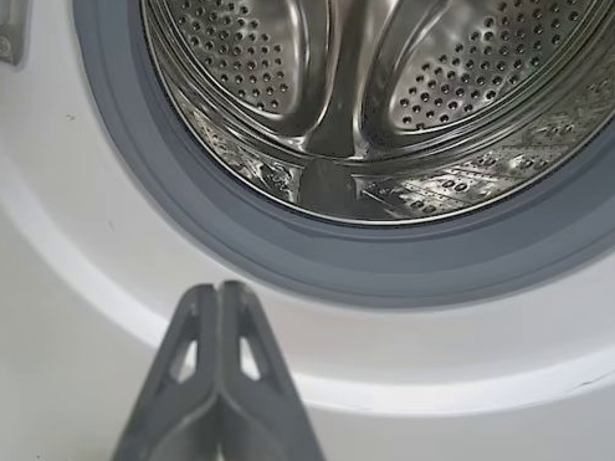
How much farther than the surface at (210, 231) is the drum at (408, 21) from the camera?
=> 32.4 cm.
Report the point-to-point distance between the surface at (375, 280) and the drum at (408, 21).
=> 41.4 cm.
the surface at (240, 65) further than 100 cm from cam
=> No.
